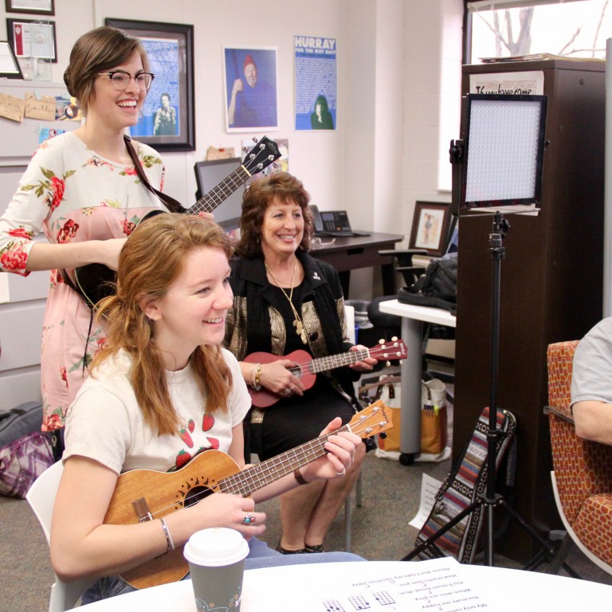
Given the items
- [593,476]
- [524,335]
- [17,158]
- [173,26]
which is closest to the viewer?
[593,476]

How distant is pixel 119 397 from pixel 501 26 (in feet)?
13.1

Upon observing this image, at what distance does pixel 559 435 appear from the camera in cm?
206

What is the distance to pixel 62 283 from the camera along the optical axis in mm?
2061

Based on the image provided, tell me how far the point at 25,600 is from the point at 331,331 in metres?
1.28

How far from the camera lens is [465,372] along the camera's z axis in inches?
106

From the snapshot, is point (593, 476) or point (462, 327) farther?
point (462, 327)

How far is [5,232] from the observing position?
1.94 metres

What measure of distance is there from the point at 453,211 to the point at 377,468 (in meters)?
1.61

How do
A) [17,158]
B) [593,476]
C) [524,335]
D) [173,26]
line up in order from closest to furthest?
[593,476] → [524,335] → [17,158] → [173,26]

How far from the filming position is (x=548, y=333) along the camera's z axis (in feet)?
8.05

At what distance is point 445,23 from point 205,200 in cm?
296

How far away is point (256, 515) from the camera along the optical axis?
1444 mm

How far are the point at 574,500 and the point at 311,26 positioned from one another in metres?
3.65

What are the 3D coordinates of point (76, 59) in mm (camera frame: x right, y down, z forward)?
(-573, -617, 1977)

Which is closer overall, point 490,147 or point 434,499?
point 490,147

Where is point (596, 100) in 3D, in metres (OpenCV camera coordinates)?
(0.91, -0.65, 2.49)

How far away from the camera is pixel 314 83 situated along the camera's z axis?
4.91 m

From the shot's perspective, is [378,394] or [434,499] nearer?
[434,499]

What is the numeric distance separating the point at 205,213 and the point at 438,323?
50.4 inches

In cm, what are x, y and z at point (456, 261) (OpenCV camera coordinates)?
(62, -18, 327)

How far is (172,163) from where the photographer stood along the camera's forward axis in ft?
14.1

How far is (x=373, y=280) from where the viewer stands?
5.17 m
